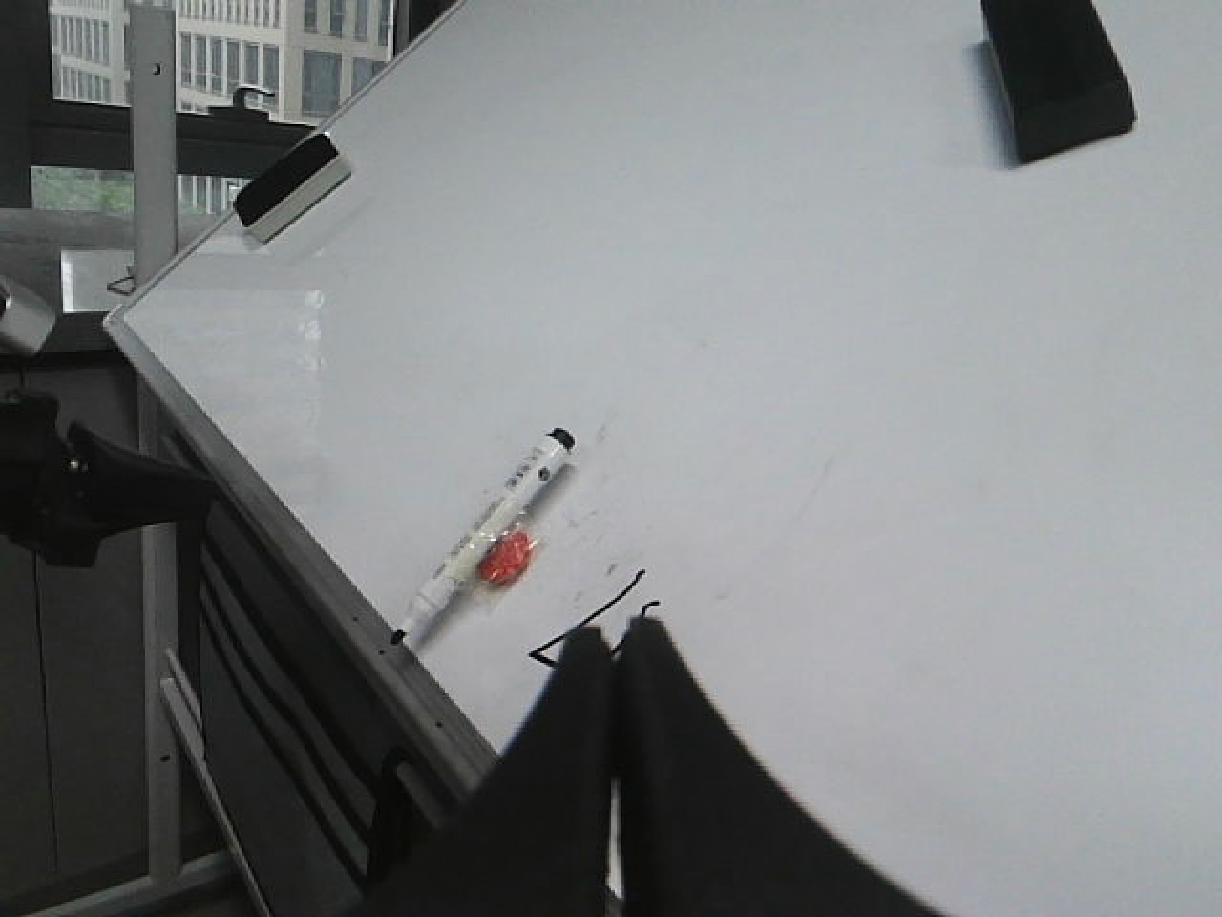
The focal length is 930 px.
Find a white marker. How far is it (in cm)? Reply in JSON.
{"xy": [548, 457], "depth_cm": 45.2}
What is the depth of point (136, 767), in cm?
118.6
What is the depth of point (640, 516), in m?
0.434
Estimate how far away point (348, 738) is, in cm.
53.7
